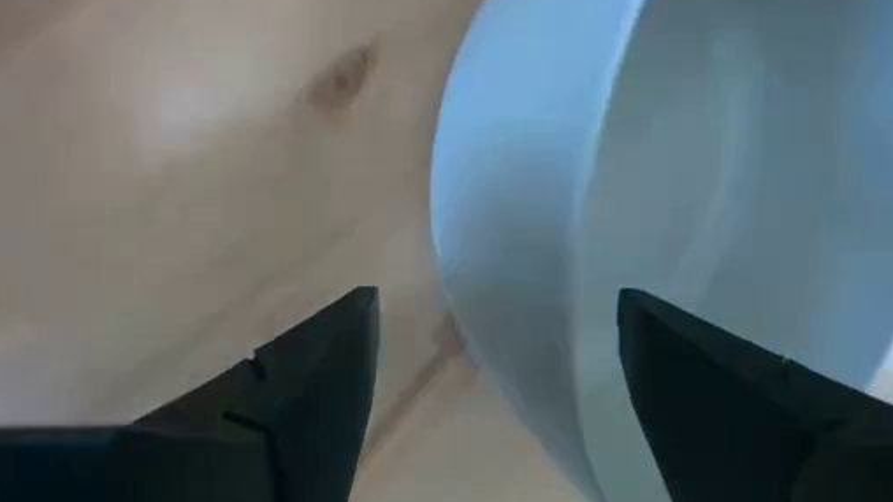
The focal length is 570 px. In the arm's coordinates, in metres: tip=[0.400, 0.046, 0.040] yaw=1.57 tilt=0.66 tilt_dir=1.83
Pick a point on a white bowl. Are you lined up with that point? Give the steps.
White bowl: at (711, 86)
Going straight down, the gripper lands at: (409, 273)
Offset right in the image ≈ 0.110 m
Offset up in the image ≈ 0.045 m
Image right, in the arm's axes = (cos(yaw), sin(yaw)) = (cos(1.57), sin(1.57)) = (0.001, 1.000)
Image up, in the arm's axes = (-sin(yaw), cos(yaw)) = (-1.000, 0.001)
Move = offset right × image right + offset up × image up = 0.110 × (0.001, 1.000) + 0.045 × (-1.000, 0.001) = (-0.045, 0.110) m
Target = tip + move = (0.400, 0.046) + (-0.045, 0.110) = (0.355, 0.156) m
Distance to move = √((-0.045)² + 0.110²) = 0.119 m
Lined up (within 0.02 m)? 0.119 ≥ 0.02, so no
